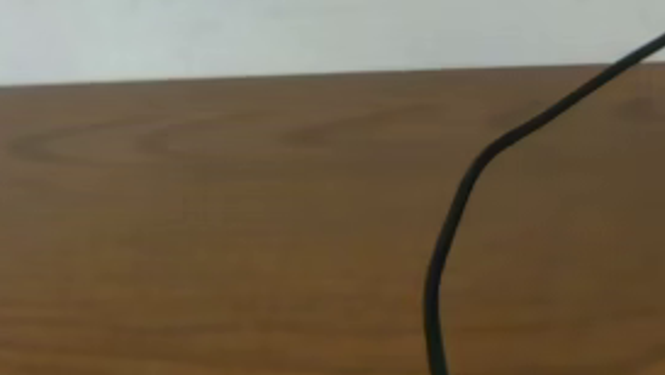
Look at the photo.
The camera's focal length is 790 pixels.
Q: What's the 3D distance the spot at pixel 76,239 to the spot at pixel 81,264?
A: It's about 2.8 cm.
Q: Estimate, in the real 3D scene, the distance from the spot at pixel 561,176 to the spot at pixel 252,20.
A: 28.4 cm
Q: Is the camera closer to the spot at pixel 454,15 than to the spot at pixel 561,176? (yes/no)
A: No.
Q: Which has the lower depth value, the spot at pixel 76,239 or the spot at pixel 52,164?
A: Closer: the spot at pixel 76,239
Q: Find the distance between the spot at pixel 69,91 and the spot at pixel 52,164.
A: Just about 13.1 cm.
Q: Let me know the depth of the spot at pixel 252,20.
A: 62.0 cm from the camera.
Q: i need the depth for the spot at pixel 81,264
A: Its depth is about 45.2 cm.
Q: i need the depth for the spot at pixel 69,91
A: The spot at pixel 69,91 sits about 68.1 cm away.
